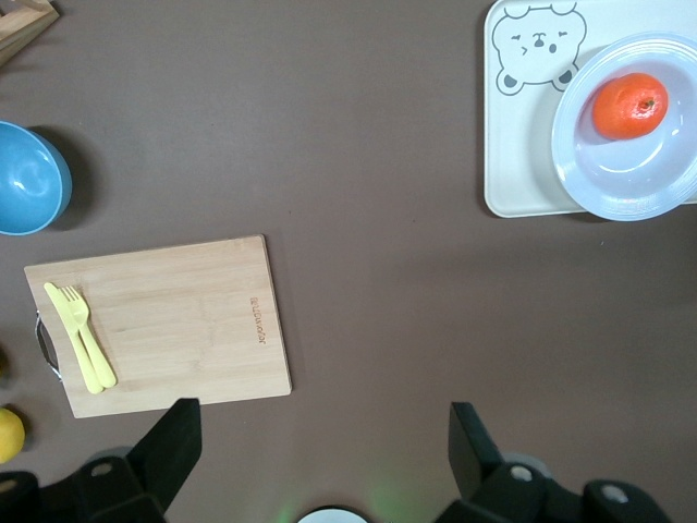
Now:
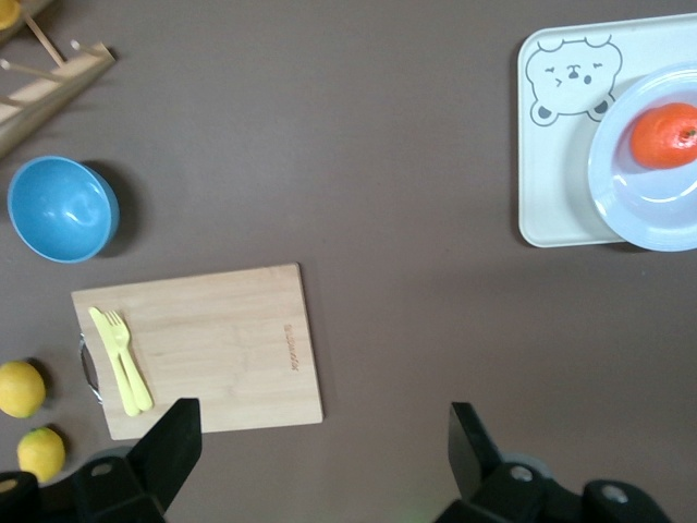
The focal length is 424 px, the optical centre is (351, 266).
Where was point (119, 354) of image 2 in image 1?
[78, 331]
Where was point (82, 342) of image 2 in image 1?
[38, 319]
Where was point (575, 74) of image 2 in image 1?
[541, 42]
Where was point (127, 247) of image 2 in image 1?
[83, 219]
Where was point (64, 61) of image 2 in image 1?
[3, 15]
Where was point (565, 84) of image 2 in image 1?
[531, 52]
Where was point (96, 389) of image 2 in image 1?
[55, 367]
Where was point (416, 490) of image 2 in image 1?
[384, 458]
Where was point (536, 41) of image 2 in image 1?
[503, 7]
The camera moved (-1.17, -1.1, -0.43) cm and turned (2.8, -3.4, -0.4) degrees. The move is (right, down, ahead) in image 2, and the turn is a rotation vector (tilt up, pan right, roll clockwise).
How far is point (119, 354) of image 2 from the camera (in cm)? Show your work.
In image 1: (78, 331)
Lens distortion: small
Corrected for the turn = (78, 331) rotated by (-2.8, 3.4, 0.4) degrees = (110, 348)
Shift in x = 110 − 119 = -9 px, too small to triangulate
Depth by eye ≈ 60.3 cm
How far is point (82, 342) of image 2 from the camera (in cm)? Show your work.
In image 1: (38, 319)
Lens distortion: small
Corrected for the turn = (38, 319) rotated by (-2.8, 3.4, 0.4) degrees = (73, 336)
Shift in x = 73 − 82 = -9 px, too small to triangulate
Depth by eye ≈ 62.2 cm
